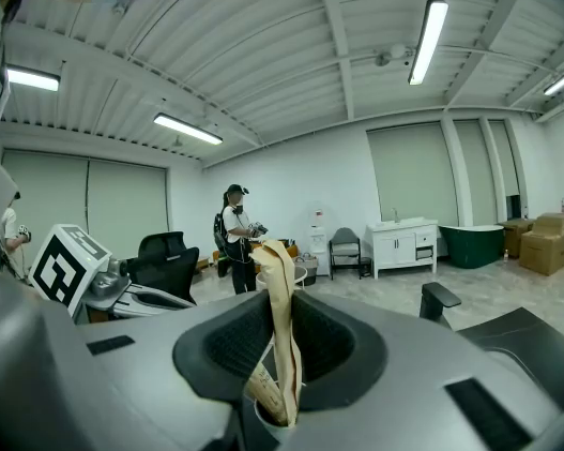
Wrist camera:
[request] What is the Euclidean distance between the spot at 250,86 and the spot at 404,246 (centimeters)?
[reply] 336.7 centimeters
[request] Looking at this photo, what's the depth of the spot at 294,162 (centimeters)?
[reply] 329.9 centimeters
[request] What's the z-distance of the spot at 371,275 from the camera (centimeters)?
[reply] 262.5 centimeters
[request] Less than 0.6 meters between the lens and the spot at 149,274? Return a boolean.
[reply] False
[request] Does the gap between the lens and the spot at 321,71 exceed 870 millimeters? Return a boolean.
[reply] True
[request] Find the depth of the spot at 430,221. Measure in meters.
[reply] 2.080 meters
